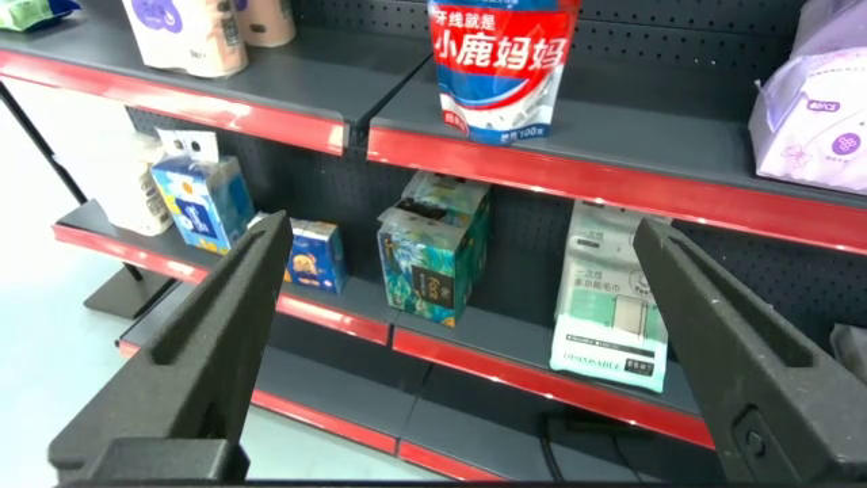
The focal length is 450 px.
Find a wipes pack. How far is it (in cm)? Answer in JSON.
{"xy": [813, 115], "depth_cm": 38.0}
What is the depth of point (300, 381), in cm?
103.9
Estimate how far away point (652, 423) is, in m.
0.68
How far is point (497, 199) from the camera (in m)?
0.86
